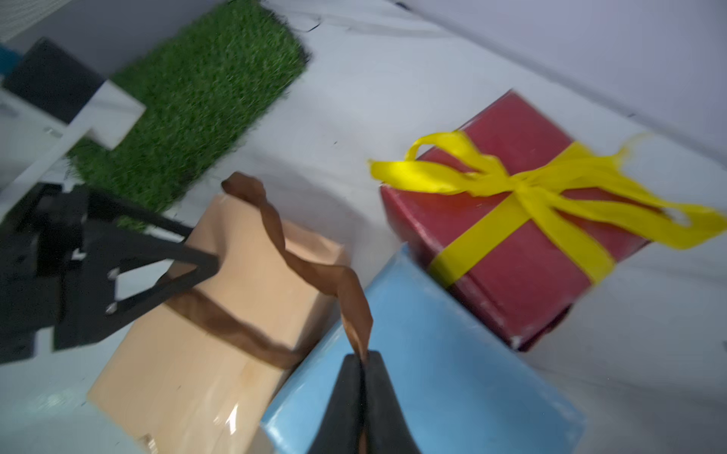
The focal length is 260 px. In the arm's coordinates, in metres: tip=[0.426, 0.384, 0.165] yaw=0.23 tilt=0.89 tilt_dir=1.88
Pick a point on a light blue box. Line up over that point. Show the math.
Light blue box: at (453, 354)
Spot straight below the gripper: (360, 366)
Gap right in the image ~ 0.048 m
Gap up in the image ~ 0.002 m
Image right, in the arm's axes = (cos(yaw), sin(yaw)) = (cos(0.23), sin(0.23)) = (0.974, 0.228)
Image up, in the arm's axes = (-sin(yaw), cos(yaw)) = (-0.228, 0.974)
Move = gap right * image right + gap up * image up = 0.048 * (0.974, 0.228) + 0.002 * (-0.228, 0.974) = (0.046, 0.013) m
New position = tip + move = (0.426, 0.384) + (0.046, 0.013) = (0.472, 0.397) m
Distance to move = sqrt(0.046**2 + 0.013**2) = 0.048 m
Lined up before moving (within 0.02 m)? 0.048 >= 0.02, so no
